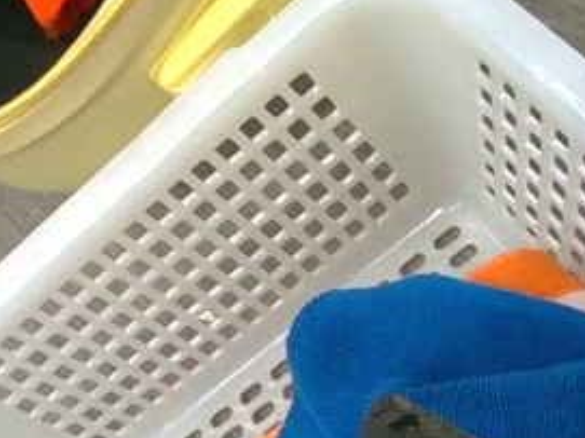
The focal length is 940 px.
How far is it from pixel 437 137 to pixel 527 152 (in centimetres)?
4.6

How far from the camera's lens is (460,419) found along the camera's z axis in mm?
228

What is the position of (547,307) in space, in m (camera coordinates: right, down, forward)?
(0.063, 0.023, 0.256)

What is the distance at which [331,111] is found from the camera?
1.049 feet

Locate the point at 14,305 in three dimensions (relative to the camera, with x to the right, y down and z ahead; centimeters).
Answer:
(-9.6, 3.0, 31.2)

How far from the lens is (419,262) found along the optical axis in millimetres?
368

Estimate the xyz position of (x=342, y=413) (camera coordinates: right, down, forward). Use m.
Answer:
(0.013, 0.054, 0.264)

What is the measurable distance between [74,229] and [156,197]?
3.0 centimetres

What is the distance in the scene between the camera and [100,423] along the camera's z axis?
367mm

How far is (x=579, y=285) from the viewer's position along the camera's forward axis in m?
0.294

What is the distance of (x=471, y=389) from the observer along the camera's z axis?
230 millimetres

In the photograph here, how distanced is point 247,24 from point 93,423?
6.49 inches

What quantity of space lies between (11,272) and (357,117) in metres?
0.128

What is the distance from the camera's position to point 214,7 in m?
0.337

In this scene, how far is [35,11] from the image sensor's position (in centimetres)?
44.5

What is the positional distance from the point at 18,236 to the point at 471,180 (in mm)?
227

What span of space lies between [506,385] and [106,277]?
0.486ft

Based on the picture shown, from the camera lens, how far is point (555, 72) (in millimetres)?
257
